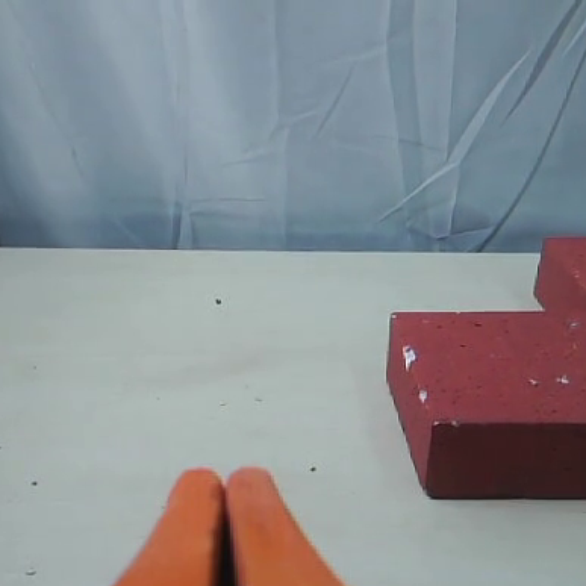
Fingertips: closer than 7.2 in to the brick at pixel (x=523, y=405)? nope
